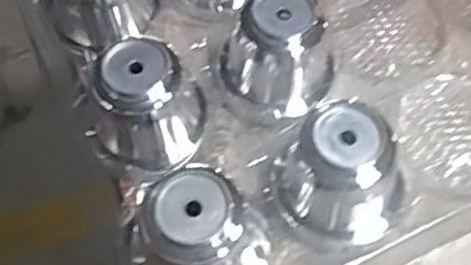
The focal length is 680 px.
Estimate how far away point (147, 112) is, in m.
0.45
